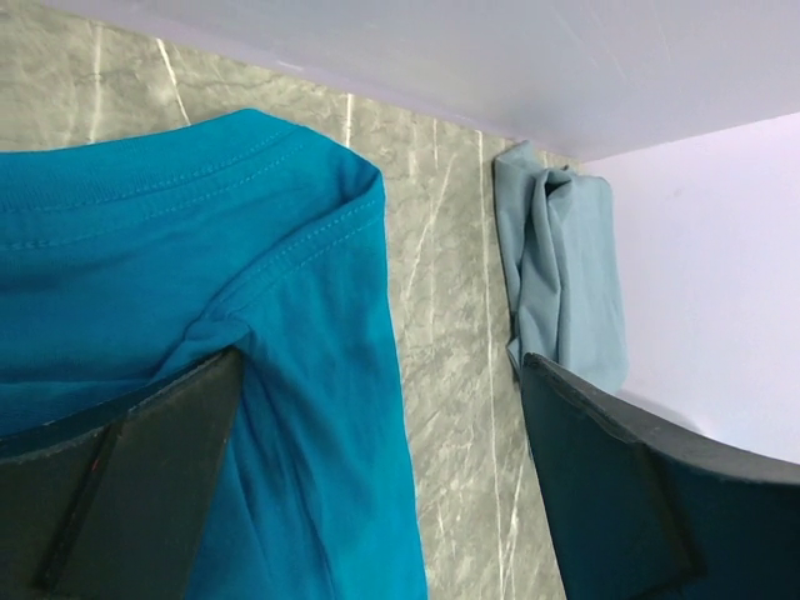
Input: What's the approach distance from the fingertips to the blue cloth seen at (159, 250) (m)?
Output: 0.013 m
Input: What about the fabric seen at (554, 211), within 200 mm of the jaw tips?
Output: no
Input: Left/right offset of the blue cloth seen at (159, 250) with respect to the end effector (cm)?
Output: 5.9 cm left
